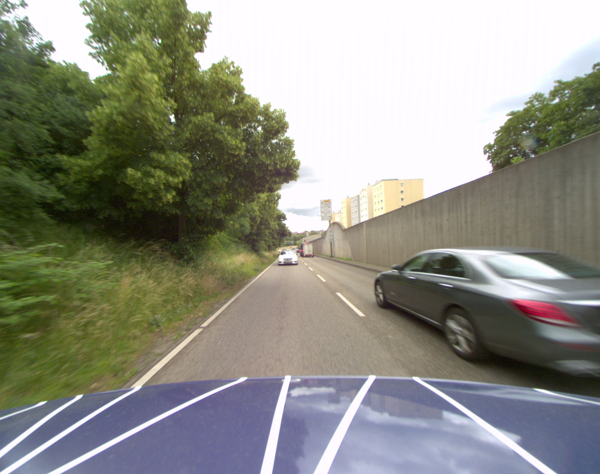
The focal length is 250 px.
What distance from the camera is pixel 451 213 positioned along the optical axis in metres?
9.09

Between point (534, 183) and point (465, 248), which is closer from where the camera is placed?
point (534, 183)

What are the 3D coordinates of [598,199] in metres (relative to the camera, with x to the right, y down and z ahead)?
(5.43, -0.66, 4.89)

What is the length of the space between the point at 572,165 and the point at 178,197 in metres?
11.0

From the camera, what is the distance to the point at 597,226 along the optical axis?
4.90m

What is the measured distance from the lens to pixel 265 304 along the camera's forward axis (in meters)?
7.49

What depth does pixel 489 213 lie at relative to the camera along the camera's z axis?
743cm

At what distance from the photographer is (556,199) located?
18.4ft

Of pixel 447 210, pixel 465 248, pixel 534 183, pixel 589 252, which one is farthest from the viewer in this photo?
pixel 447 210

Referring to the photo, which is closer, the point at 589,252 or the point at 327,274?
the point at 589,252

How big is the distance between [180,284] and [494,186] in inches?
373

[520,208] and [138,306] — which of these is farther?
[520,208]

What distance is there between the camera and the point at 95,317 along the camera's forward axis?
4.05 meters

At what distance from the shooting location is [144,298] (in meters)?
5.77

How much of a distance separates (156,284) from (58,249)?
2.43m

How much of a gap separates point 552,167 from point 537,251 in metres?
1.85

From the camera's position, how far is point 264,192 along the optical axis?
10.8 m

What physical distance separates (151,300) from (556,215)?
9.41 m

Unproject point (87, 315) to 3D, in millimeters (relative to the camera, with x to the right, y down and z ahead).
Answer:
(-3785, 1383, 4159)

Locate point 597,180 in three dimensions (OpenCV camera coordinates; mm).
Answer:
(5417, -1014, 4913)

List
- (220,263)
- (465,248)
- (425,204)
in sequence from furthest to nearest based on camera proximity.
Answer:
(220,263)
(425,204)
(465,248)

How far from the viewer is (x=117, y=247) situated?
793 cm

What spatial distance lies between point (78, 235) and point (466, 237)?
12.4 metres
